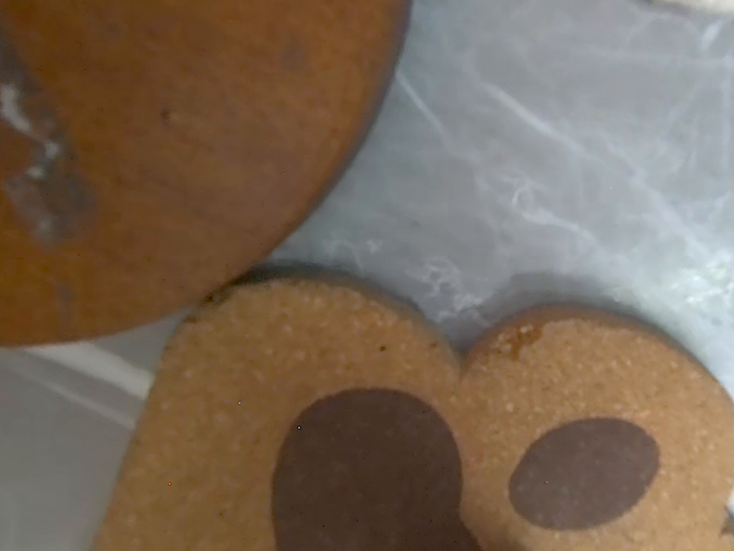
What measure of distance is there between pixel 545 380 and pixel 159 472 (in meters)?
0.061

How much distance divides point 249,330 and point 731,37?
0.263ft

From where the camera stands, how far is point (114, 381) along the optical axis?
100 mm

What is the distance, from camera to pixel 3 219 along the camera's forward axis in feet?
0.272

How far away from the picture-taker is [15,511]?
110 millimetres

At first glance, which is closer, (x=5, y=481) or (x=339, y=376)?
(x=339, y=376)

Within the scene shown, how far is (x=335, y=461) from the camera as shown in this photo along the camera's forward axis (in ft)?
0.296

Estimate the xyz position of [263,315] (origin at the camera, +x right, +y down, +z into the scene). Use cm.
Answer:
(-1.4, 0.6, 8.6)

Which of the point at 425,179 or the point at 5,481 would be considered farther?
the point at 5,481

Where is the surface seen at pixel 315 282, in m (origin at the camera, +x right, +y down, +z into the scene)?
(-0.007, 0.001, 0.085)

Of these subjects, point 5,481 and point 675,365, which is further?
point 5,481

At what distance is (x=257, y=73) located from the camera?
73 mm

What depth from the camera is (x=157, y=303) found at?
3.28 inches

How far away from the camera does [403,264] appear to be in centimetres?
8.7

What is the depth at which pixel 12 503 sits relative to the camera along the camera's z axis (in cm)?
10.9

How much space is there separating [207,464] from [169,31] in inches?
2.27

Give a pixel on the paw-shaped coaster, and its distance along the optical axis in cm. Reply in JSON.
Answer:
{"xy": [421, 533], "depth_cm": 9.1}

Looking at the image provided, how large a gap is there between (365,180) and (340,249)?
0.035 feet

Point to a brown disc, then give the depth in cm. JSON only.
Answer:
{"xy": [38, 48], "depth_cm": 7.6}
